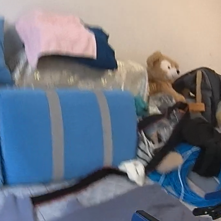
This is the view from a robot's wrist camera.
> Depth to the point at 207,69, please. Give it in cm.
about 146.9 cm
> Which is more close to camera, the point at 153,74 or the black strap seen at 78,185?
the black strap seen at 78,185
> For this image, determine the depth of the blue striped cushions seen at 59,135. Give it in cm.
about 83.2 cm
